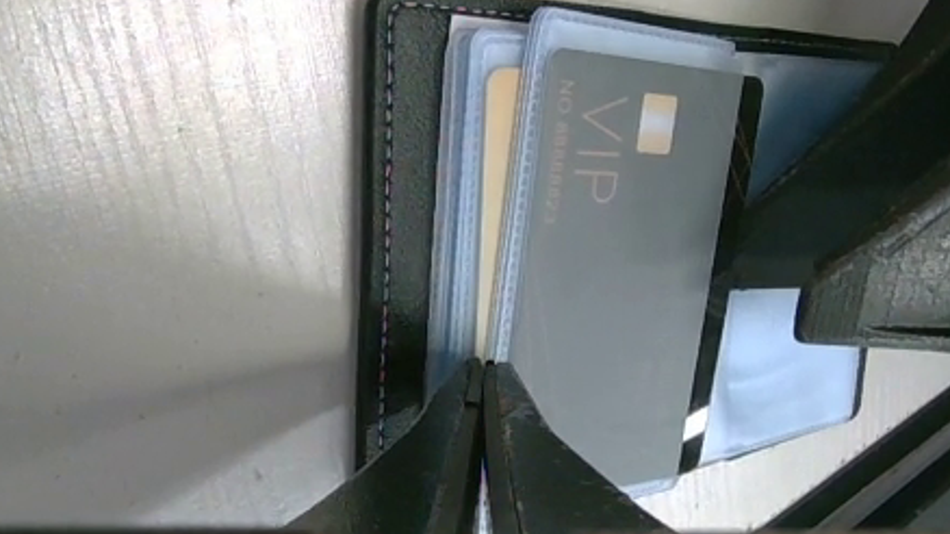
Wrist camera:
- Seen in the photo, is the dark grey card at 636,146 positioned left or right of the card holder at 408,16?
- right
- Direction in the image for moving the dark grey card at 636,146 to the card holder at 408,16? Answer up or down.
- up
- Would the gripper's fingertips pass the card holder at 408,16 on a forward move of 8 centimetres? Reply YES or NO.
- YES
